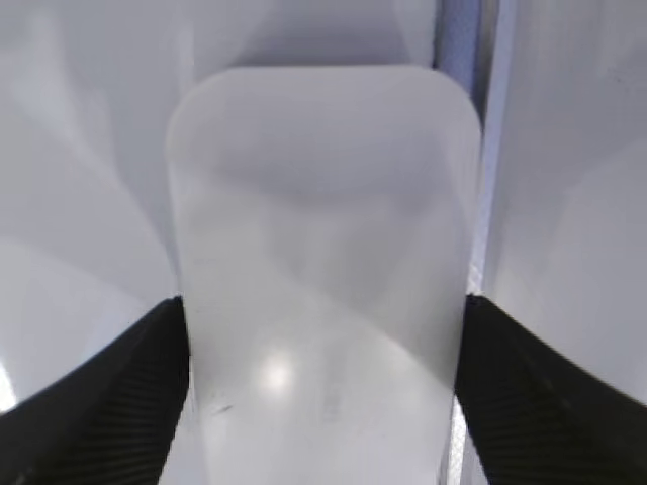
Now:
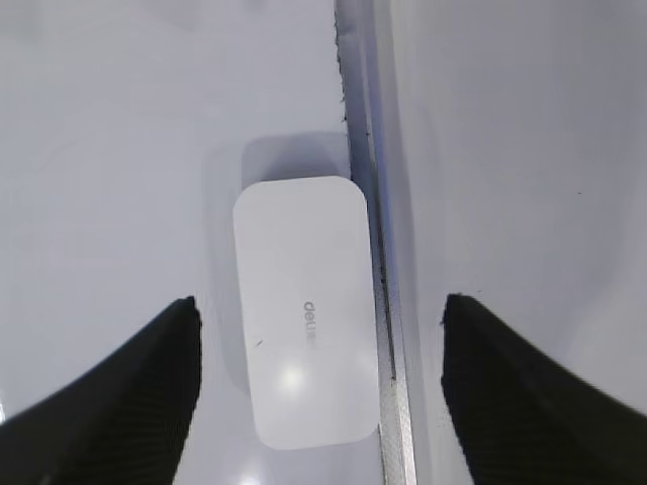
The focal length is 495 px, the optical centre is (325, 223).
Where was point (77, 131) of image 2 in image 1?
out of view
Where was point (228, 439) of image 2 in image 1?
[184, 470]
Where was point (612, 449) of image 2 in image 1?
on the gripper
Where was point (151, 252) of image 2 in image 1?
[28, 195]
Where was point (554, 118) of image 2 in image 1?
out of view
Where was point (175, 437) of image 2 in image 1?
on the gripper
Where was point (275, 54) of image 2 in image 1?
out of view
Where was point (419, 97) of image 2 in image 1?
out of view
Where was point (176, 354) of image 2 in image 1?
on the gripper
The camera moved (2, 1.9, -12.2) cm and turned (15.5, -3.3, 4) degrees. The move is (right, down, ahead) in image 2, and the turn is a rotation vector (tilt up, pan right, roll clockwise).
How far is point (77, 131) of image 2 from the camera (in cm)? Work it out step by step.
In image 1: out of view, so can't triangulate
Depth ≈ 24.1 cm
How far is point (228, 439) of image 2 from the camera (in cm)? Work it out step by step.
In image 1: (184, 470)
Lens distortion: small
Without the rotation = (184, 470) rotated by (-15.5, 3.3, -4) degrees = (215, 674)
Disparity in y = 674 - 439 = 235 px
Pixels from centre = 674 - 223 = 451 px
Depth = (focal length · move down - pixels from centre · move ahead) / disparity = (495 · 1.9 - 451 · (-12.2)) / 235 = (940.5 - (-5502.2)) / 235 = 6442.7 / 235 = 27.4 cm
